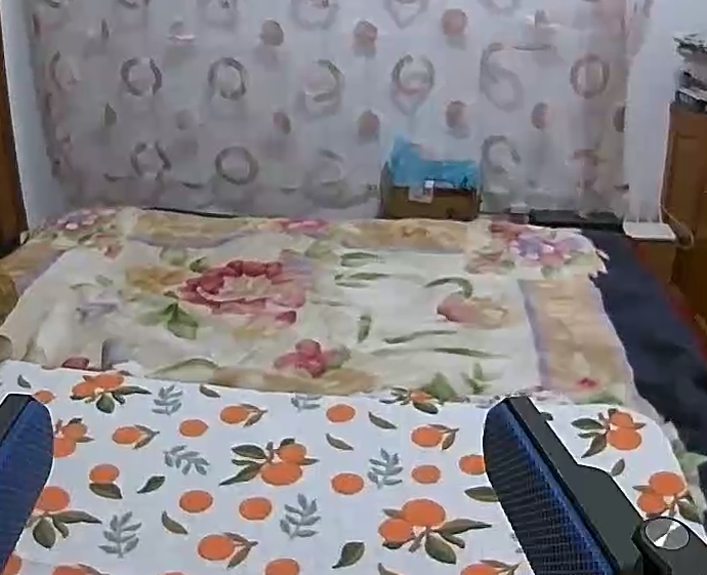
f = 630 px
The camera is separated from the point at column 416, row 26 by 1.96 m.
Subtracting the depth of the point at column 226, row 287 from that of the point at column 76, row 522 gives -0.89 m.
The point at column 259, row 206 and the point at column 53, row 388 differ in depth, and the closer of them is the point at column 53, row 388.
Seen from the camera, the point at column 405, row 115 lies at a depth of 2.09 m.
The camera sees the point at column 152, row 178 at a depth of 2.21 m.
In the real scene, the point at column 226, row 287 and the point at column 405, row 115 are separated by 1.12 m, point to point.
